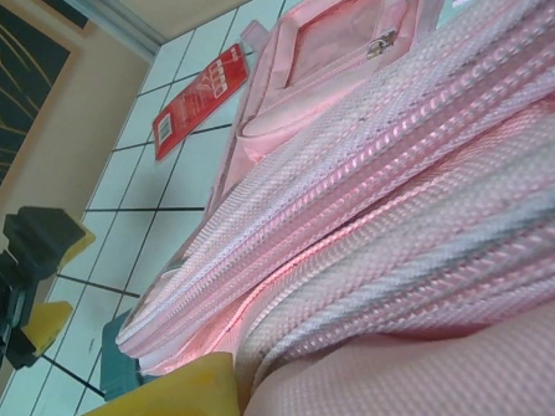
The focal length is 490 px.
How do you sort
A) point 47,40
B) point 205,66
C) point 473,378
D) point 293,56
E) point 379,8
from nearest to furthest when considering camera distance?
point 473,378 → point 379,8 → point 293,56 → point 205,66 → point 47,40

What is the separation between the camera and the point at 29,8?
70.0 cm

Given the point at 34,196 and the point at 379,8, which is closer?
the point at 379,8

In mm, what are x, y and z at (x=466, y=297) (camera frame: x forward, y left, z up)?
(83, -31, -15)

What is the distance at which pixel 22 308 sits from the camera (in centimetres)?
37.4

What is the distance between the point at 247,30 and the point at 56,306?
1.261ft

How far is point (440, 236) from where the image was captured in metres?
0.081

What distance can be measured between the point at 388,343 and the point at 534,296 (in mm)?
24

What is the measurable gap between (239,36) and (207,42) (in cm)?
7.7

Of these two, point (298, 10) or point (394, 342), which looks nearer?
point (394, 342)

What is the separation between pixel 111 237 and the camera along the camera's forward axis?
23.86 inches

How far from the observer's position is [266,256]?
105mm

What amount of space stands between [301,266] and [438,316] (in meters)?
0.027

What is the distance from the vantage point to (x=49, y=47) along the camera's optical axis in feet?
2.365

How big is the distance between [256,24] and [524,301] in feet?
1.852

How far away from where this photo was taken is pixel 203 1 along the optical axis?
71.1 cm

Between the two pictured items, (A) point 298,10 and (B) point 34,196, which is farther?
(B) point 34,196

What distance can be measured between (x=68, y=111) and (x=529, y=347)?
0.778 meters

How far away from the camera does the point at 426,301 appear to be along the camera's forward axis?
8.5 centimetres

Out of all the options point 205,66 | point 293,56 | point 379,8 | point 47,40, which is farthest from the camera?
point 47,40

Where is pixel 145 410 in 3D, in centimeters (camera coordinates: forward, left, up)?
(7.1, 1.9, -3.0)

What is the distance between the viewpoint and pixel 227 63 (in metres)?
0.580

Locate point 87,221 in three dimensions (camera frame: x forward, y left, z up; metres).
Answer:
(0.683, 0.271, -0.020)
